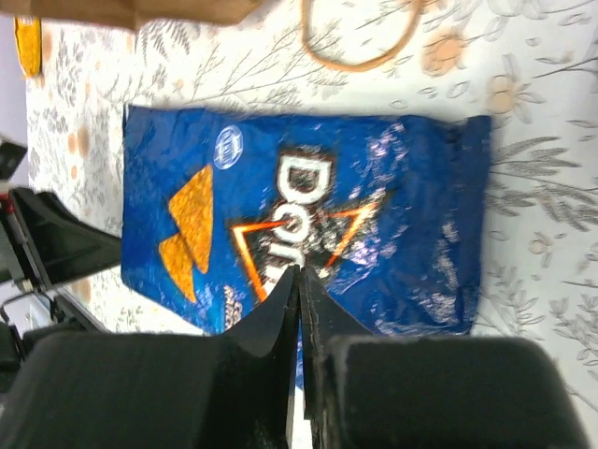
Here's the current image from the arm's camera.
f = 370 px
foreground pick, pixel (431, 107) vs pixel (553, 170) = pixel (553, 170)
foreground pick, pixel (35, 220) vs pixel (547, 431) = pixel (547, 431)
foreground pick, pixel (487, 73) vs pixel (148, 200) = pixel (487, 73)
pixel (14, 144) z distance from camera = 352 mm
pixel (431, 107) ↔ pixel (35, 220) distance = 351 mm
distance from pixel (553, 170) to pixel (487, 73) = 54 mm
